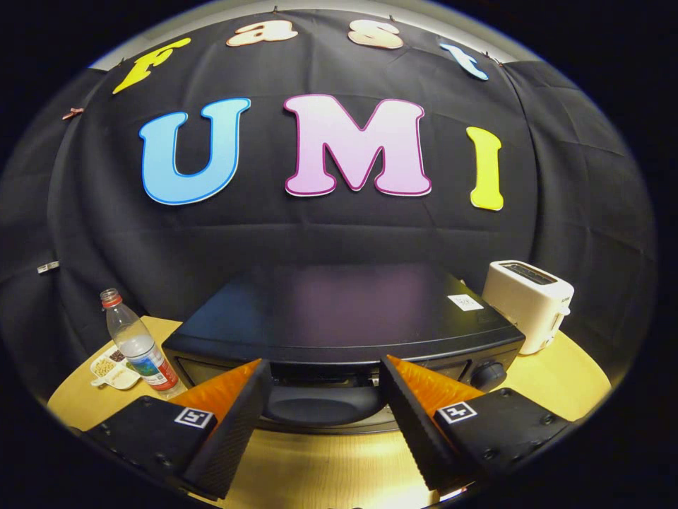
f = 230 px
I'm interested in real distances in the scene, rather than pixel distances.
> Please estimate how far pixel [370, 170] lies from pixel [167, 375].
25.0 inches
> Please estimate how far pixel [178, 159] lies from pixel [421, 412].
27.8 inches
> Please estimate how far pixel [326, 142] lies from pixel [407, 389].
22.1 inches
> Which is the far one, pixel [178, 159] or pixel [407, 389]?
Pixel [178, 159]
> i need the depth for pixel [328, 183]
20.5 inches
> Answer this for the image: pixel [421, 412] closer to the camera than pixel [370, 170]? Write 1 for yes and 0 for no.
1
> Which one is farther, camera-wise: pixel [326, 142] or pixel [167, 375]?
Pixel [326, 142]
